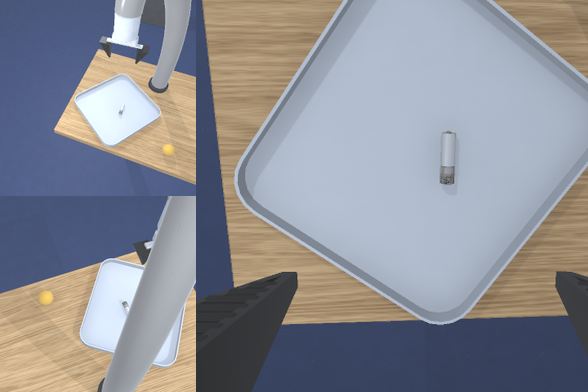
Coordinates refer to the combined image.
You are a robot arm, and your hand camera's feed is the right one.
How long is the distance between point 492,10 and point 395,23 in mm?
90

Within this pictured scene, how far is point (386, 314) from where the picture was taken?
0.44 m

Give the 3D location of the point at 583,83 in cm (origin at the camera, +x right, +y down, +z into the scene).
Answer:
(18.2, -10.7, 36.0)

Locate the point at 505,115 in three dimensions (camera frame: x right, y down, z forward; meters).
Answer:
(0.113, -0.079, 0.380)

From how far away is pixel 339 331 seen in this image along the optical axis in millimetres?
1371

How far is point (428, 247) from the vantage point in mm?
416

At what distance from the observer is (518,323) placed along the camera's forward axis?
1.36 metres

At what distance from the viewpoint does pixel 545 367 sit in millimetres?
1400

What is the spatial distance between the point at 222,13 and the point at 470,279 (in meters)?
0.36

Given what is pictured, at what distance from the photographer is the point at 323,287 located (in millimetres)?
432

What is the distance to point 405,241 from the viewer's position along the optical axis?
0.41m

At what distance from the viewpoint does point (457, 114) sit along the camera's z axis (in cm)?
38.0
